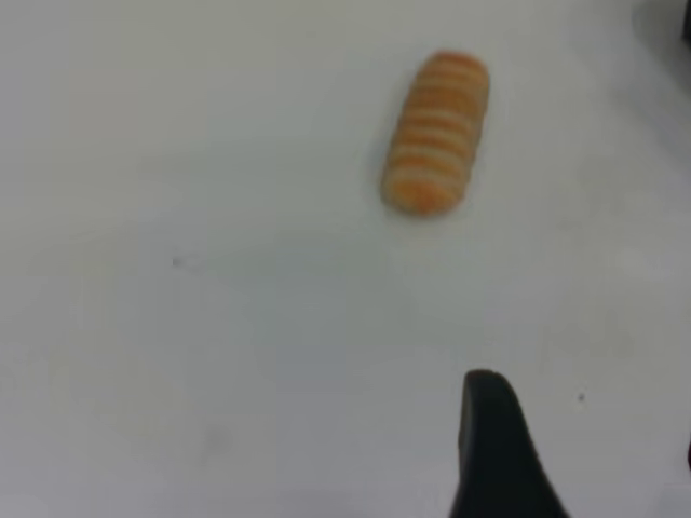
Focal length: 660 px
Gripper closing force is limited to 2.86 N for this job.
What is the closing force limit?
The closing force limit is 2.86 N.
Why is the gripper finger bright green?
It isn't green; it's black.
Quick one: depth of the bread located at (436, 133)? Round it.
It's 0.49m away.
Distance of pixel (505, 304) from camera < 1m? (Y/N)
Y
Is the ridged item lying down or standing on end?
Lying down.
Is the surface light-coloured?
Yes, it is.
